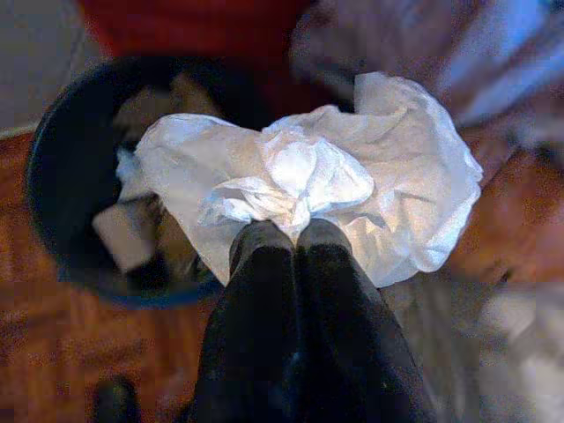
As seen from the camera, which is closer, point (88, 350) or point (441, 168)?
point (441, 168)

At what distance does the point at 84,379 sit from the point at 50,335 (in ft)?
0.332

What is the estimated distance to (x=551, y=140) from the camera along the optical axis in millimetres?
224

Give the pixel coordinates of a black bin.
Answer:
(62, 168)

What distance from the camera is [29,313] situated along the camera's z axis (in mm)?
649

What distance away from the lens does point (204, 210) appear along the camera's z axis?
0.336 feet

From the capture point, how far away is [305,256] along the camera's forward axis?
73 millimetres

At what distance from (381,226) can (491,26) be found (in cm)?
22.4

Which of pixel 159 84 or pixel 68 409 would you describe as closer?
pixel 159 84

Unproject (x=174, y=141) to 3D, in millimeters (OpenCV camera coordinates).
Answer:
(-36, -22, 119)

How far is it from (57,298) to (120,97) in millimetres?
413

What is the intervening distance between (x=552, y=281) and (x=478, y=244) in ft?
0.155

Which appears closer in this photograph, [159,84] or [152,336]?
[159,84]

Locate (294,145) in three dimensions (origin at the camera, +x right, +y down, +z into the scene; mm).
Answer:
(4, -17, 100)

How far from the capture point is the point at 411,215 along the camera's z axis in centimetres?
11.4

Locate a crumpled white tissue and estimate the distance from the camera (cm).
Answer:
(308, 181), 9.7 cm

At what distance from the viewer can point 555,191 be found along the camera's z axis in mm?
226

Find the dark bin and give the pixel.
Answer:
(53,150)

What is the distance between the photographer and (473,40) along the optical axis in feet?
0.835

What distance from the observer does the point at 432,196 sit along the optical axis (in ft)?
0.380
